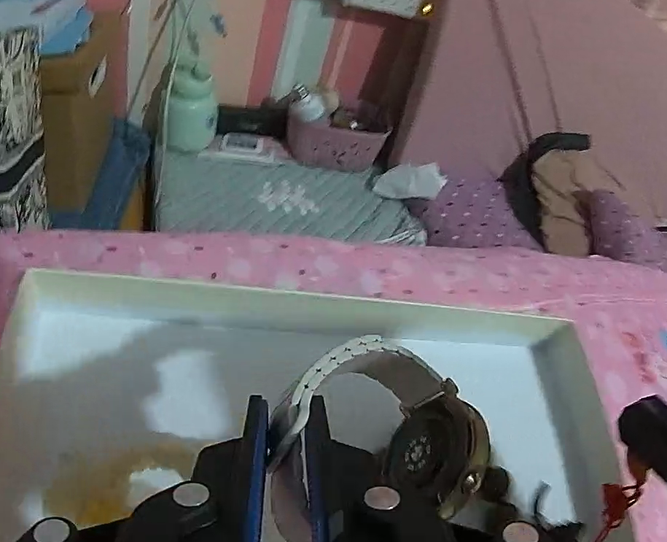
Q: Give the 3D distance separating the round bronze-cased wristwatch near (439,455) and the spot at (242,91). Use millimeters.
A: 837 mm
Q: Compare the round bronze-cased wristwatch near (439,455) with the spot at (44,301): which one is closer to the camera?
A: the round bronze-cased wristwatch near (439,455)
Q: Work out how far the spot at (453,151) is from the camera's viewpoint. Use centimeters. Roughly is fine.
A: 86 cm
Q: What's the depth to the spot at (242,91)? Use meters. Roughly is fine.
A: 0.83 m
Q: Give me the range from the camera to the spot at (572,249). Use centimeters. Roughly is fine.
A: 81 cm
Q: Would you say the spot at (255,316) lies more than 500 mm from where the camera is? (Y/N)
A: N
